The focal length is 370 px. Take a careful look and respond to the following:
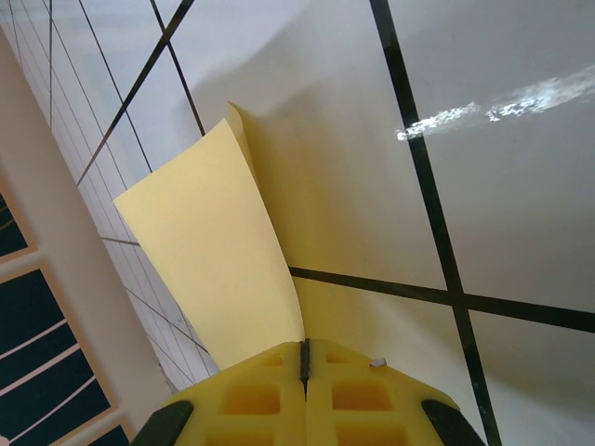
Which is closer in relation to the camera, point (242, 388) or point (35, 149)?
point (242, 388)

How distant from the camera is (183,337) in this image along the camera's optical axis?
39.3 centimetres

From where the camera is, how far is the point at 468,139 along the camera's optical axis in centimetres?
6.6

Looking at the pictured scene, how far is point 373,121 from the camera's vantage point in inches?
3.20

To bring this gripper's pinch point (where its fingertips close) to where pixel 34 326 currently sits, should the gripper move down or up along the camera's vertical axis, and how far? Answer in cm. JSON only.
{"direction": "down", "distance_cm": 14.3}

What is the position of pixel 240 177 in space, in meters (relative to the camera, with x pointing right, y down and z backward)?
(-0.018, -0.016, -0.118)

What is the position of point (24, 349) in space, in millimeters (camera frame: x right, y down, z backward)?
(-481, 217, -642)

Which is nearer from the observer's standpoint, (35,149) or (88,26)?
(88,26)

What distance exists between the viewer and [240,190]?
0.120 metres

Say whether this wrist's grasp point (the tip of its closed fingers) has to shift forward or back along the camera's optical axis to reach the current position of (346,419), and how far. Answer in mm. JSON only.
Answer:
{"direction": "back", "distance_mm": 35}

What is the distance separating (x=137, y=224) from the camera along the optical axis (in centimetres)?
14.3

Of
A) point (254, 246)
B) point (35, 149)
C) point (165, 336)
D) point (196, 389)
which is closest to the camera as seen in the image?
point (196, 389)

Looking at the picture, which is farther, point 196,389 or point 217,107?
point 217,107

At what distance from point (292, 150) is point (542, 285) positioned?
71 millimetres

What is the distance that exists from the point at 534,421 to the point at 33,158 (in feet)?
2.550

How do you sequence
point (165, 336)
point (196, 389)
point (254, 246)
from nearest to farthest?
point (196, 389)
point (254, 246)
point (165, 336)

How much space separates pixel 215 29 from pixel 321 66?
49 mm

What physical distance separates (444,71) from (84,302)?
2.528ft

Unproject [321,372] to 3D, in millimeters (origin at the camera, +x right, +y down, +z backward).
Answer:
(5, 29, -73)

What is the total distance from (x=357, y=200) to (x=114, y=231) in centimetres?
46.8

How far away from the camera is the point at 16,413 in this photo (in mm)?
638

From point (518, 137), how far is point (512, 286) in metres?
0.029

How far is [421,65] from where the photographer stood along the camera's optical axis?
0.068 metres

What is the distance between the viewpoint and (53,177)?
0.652 m

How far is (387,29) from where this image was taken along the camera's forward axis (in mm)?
70

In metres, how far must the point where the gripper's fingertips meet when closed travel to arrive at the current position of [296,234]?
0.046

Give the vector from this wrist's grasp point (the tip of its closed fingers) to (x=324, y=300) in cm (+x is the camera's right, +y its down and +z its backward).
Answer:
(0.8, -0.8, -3.6)
